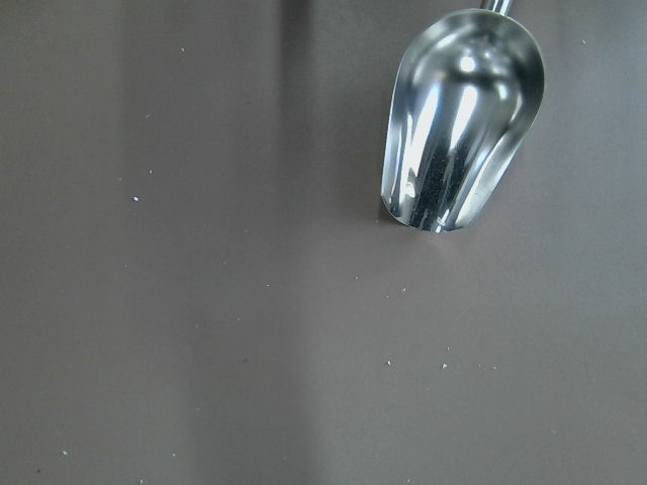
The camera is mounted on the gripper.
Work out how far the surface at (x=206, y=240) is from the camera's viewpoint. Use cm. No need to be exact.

35 centimetres.

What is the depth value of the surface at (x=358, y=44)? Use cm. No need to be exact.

35 centimetres.

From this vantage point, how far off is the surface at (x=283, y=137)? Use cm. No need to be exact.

35 centimetres.

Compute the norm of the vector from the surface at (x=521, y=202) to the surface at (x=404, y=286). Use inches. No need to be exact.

4 inches.

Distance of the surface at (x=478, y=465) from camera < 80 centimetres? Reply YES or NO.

YES.

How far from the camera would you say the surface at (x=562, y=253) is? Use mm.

340 millimetres.

